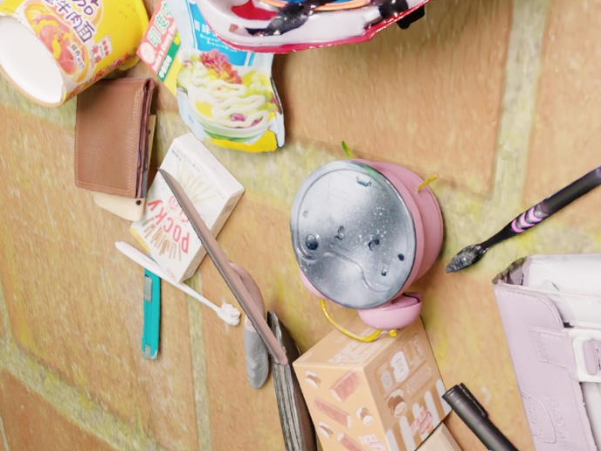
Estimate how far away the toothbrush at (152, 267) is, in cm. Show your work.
Opposite edges: (118, 241), (239, 322)
Physical size across the view ≈ 16.4 cm
Size in pixels = √((239 − 118)² + (322 − 241)²) = 146 px
Focal length ≈ 800 px
Distance = focal length × physical size ÷ size in pixels = 800 × 16.4 ÷ 146 = 89.9 cm
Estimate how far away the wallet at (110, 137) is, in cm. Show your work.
Opposite edges: (121, 77), (111, 195)
Physical size across the view ≈ 12.3 cm
Size in pixels = √((121 − 111)² + (195 − 77)²) = 118 px
Distance = focal length × physical size ÷ size in pixels = 800 × 12.3 ÷ 118 = 83.4 cm
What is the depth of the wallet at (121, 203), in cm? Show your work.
Opposite edges: (151, 114), (136, 221)
Physical size across the view ≈ 11.7 cm
Size in pixels = √((151 − 136)² + (221 − 114)²) = 108 px
Distance = focal length × physical size ÷ size in pixels = 800 × 11.7 ÷ 108 = 86.7 cm
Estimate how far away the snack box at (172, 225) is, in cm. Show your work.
Opposite edges: (213, 154), (150, 257)
Physical size across the view ≈ 12.6 cm
Size in pixels = √((213 − 150)² + (257 − 154)²) = 121 px
Distance = focal length × physical size ÷ size in pixels = 800 × 12.6 ÷ 121 = 83.3 cm
